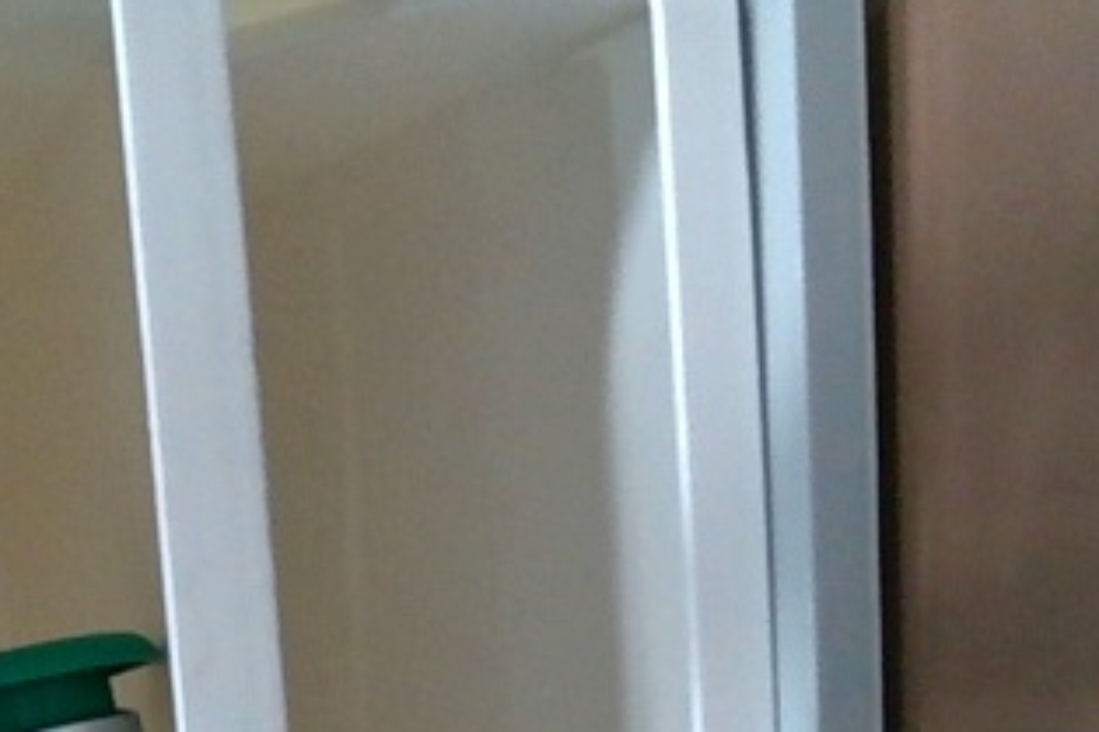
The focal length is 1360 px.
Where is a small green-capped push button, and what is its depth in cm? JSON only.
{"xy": [47, 684], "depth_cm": 18.8}
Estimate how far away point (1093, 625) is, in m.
0.15
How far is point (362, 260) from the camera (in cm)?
26.5
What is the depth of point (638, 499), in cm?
17.9
